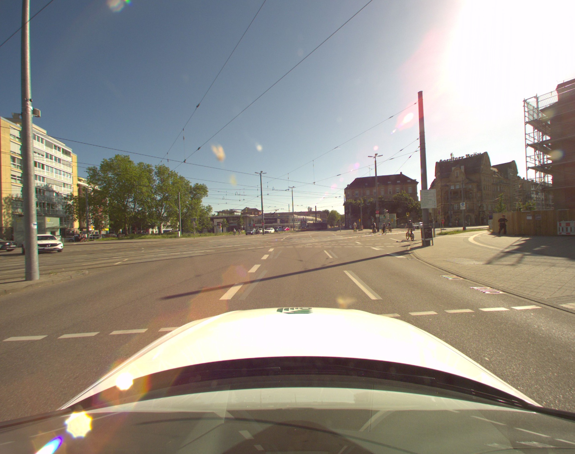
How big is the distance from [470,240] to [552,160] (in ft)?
39.7

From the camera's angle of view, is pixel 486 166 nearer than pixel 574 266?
No

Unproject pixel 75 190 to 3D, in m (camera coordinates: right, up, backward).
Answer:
(-57.34, 9.27, -57.17)

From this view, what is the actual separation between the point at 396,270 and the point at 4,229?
63.2 metres

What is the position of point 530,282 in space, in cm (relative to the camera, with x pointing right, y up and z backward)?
(614, -143, -553)

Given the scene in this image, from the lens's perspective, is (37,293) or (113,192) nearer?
(37,293)

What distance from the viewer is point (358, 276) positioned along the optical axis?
22.0ft

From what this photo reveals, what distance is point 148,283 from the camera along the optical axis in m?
6.33

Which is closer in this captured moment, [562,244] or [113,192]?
[562,244]

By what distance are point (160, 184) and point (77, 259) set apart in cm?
5355

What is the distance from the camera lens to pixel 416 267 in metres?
7.94

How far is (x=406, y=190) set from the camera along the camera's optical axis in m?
76.8

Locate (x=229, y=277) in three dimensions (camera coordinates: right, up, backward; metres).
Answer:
(-2.02, -1.66, -7.02)

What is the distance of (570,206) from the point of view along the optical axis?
1813cm

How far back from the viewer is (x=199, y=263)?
9811 millimetres

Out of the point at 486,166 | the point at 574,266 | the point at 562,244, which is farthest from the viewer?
the point at 486,166

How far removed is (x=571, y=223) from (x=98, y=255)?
33294 millimetres

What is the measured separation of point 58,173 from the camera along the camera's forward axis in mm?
49608

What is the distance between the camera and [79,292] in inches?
219

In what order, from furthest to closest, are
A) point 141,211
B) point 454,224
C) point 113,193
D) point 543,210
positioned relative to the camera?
point 454,224, point 141,211, point 113,193, point 543,210

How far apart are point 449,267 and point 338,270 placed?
4.03 m

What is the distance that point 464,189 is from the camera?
70.3 m

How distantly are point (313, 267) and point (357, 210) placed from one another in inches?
2652
